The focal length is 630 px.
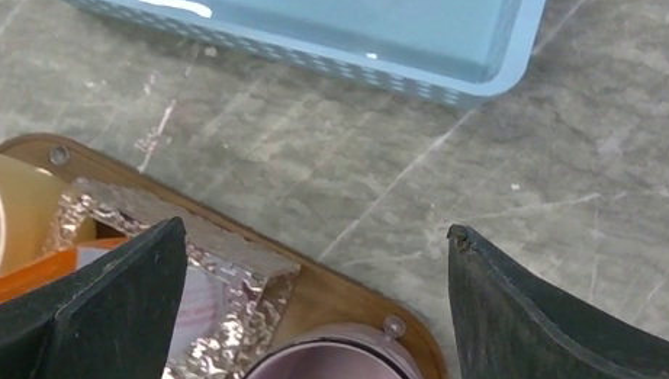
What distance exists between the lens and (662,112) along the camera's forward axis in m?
0.356

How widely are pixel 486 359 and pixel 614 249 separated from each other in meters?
0.279

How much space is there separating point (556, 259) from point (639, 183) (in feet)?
0.208

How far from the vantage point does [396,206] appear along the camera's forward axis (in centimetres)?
37.1

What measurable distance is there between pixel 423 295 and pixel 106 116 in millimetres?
225

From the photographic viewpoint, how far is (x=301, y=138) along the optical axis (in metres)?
0.381

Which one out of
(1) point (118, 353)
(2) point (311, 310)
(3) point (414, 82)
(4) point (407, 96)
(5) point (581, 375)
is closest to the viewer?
(5) point (581, 375)

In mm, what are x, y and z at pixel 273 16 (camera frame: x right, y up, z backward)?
(-38, 107, -386)

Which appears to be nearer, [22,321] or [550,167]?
[22,321]

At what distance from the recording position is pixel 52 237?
0.280 m

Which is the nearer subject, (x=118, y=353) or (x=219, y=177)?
(x=118, y=353)

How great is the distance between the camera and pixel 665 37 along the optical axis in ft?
1.177

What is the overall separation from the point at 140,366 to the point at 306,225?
26.0 cm

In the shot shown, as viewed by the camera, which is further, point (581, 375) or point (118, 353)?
point (118, 353)

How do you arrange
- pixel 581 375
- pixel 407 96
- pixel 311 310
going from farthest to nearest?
pixel 407 96 → pixel 311 310 → pixel 581 375

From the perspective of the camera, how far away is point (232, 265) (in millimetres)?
273

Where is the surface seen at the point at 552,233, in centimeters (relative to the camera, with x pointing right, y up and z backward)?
(12.4, -2.5, -35.9)

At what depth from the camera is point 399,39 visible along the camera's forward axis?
37.5 cm

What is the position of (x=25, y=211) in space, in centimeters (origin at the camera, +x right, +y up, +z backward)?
(-13.5, -0.9, -27.4)

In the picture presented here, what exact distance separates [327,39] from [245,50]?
0.163 feet

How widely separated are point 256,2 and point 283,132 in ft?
0.277

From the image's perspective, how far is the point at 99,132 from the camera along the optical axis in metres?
0.398

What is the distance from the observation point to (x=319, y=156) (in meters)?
0.379
